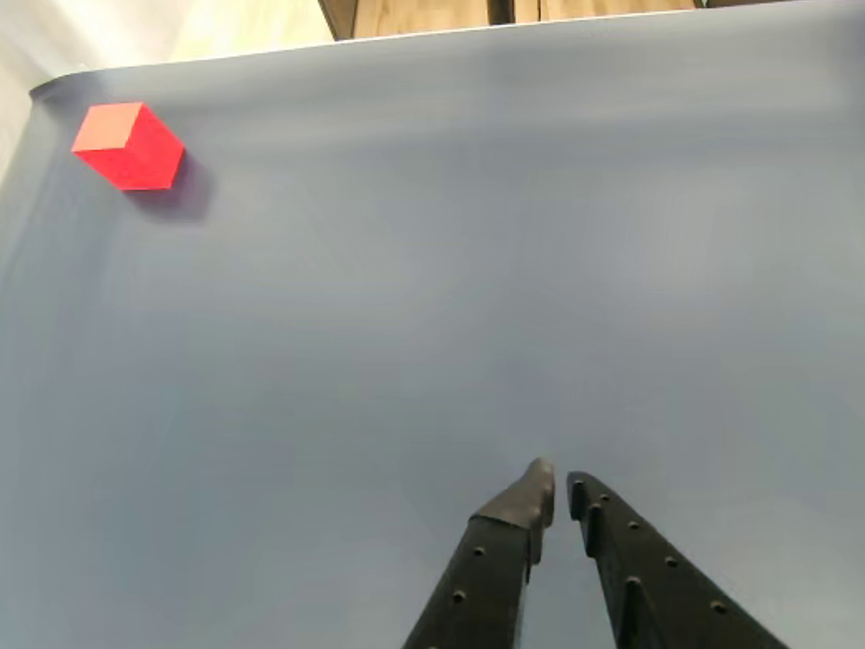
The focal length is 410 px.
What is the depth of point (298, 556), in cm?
15.9
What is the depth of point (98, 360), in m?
0.19
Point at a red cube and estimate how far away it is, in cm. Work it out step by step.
Position in the image: (130, 143)
Edge pixels: (105, 179), (156, 115)
Span in the image = sqrt((156 - 105)**2 + (179 - 115)**2) = 82 px
Physical span ~ 4.3 cm
Depth = focal length * physical span / span in the image = 410 * 4.3 / 82 = 21.5 cm
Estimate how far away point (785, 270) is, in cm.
18.1
